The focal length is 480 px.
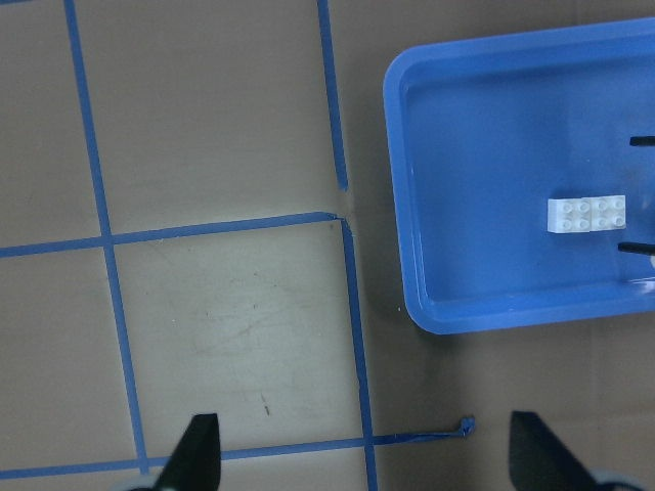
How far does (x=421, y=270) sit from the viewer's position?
472mm

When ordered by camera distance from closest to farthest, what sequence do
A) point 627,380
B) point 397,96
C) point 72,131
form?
point 397,96 < point 72,131 < point 627,380

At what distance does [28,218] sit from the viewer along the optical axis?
1.558 ft

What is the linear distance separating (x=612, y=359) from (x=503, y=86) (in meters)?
0.298

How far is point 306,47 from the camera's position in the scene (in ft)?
1.463

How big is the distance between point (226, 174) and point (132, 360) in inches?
8.56

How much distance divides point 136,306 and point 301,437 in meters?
0.218

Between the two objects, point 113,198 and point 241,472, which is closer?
point 113,198

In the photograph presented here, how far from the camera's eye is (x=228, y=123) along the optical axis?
458 millimetres

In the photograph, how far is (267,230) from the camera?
47.4 cm

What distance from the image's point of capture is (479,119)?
45.1 centimetres

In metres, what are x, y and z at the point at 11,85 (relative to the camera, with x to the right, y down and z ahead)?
(-0.309, -0.152, 0.454)

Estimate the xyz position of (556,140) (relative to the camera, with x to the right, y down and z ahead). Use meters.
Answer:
(0.209, -0.099, 0.454)

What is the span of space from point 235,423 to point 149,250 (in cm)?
20.2

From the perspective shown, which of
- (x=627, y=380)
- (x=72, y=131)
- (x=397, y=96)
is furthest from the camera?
(x=627, y=380)

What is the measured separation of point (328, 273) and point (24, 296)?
0.311m

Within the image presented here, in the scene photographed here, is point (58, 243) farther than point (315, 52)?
Yes

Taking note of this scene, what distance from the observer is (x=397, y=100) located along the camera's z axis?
1.385 feet

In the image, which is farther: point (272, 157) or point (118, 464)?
point (118, 464)

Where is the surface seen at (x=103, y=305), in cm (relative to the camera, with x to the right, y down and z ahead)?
(-23.6, 6.2, 48.7)

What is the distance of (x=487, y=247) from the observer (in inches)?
18.58

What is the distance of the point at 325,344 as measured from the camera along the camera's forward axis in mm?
490

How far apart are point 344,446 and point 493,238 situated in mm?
264
